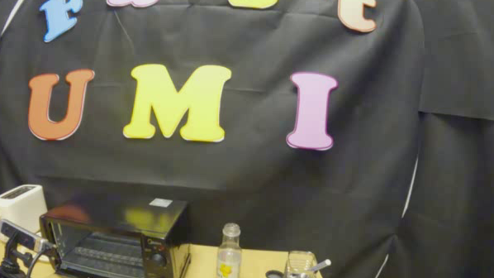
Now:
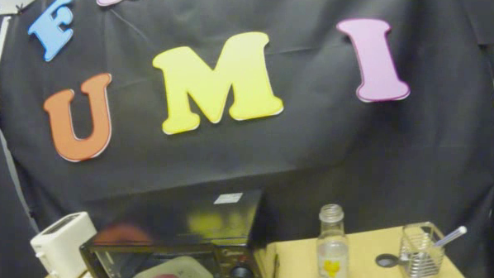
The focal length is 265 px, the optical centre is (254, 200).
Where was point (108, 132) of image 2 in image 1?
[77, 122]
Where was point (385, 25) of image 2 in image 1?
[333, 82]
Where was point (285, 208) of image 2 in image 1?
[204, 219]
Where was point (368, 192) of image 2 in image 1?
[278, 220]
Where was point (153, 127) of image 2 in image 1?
[115, 127]
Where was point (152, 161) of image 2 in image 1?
[106, 156]
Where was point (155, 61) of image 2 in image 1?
[134, 71]
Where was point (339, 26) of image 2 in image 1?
[292, 77]
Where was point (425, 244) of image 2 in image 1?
[306, 268]
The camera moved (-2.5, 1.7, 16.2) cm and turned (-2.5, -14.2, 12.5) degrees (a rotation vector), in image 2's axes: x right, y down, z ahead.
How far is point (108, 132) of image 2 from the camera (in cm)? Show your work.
Same point in image 1: (77, 122)
Lens distortion: too large to triangulate
Estimated depth ≈ 73.2 cm
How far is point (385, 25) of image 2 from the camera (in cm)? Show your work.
Same point in image 1: (333, 82)
Lens distortion: too large to triangulate
Estimated depth ≈ 53.2 cm
